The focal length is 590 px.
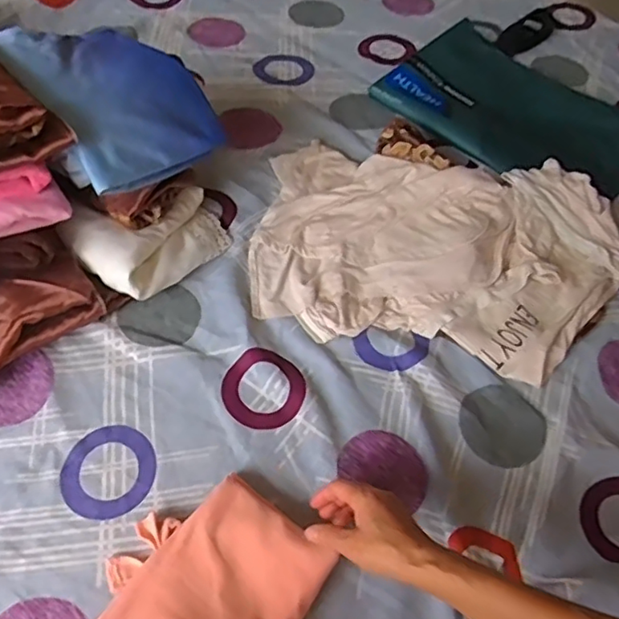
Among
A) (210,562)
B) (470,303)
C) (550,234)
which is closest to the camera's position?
(210,562)

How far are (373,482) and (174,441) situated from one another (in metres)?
0.203

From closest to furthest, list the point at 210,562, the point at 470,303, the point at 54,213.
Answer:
the point at 210,562, the point at 54,213, the point at 470,303

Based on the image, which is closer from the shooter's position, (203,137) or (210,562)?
(210,562)

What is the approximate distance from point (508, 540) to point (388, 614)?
14.0 centimetres

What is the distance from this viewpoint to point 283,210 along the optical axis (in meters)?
0.777

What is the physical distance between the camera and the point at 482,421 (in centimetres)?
63.5

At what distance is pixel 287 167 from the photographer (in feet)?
2.689

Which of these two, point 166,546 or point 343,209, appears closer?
point 166,546

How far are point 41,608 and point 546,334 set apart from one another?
0.579 metres

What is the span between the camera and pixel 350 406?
628mm

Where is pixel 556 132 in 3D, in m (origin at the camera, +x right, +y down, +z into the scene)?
(0.347, -0.246, 0.898)

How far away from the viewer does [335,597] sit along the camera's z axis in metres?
0.512

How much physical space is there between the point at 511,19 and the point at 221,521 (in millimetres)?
977

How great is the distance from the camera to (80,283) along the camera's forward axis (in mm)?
605

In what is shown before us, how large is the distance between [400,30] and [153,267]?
668 mm

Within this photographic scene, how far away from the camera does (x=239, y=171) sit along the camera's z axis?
0.808 m

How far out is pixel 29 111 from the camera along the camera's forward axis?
50.8 centimetres

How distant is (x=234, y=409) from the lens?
0.608m

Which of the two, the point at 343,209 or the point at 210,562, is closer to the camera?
the point at 210,562

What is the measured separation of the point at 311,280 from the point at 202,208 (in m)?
0.173

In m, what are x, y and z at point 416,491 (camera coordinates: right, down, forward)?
(0.105, 0.182, 0.581)

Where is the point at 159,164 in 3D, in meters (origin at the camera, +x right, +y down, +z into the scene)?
(-0.156, -0.147, 0.617)
